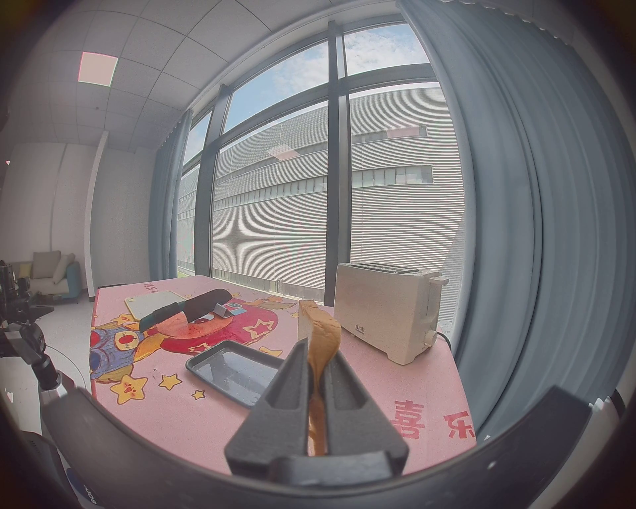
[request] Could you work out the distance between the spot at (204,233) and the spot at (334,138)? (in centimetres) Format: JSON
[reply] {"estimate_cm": 143.1}
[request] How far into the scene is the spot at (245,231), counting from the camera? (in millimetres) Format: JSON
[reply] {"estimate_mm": 1276}
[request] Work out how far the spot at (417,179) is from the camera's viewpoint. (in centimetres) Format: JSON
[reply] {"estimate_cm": 68.3}
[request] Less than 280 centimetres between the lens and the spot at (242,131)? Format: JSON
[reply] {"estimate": true}
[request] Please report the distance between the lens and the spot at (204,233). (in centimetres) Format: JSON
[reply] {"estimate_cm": 148.5}
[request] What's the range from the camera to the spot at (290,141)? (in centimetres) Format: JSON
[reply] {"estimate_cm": 101.6}
